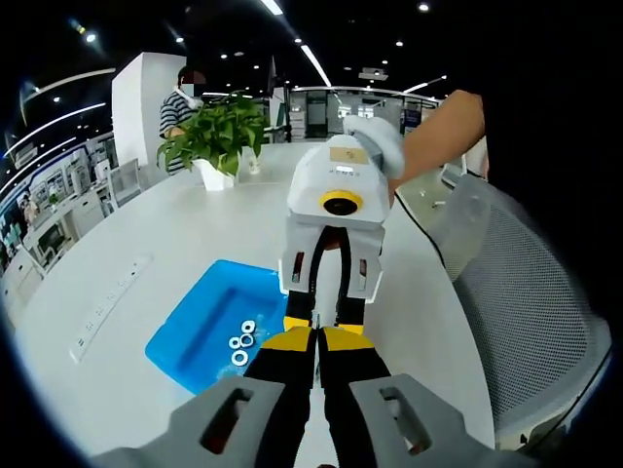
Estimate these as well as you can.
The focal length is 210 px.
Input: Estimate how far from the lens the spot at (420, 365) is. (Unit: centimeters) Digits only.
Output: 17.3
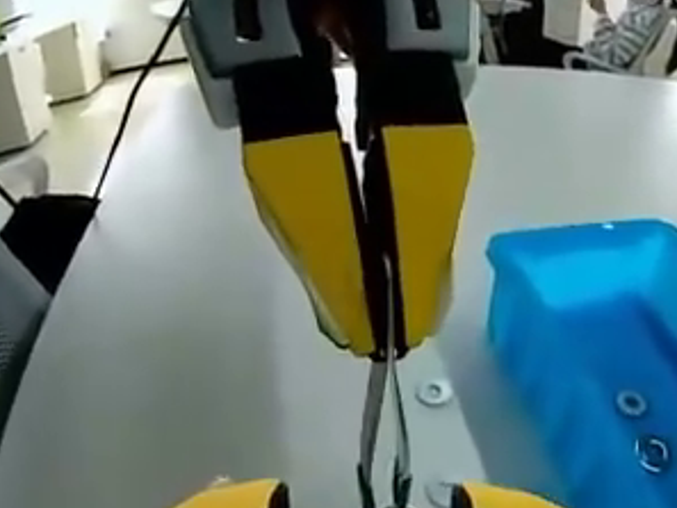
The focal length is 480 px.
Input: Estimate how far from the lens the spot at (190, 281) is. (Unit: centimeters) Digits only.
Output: 28.5
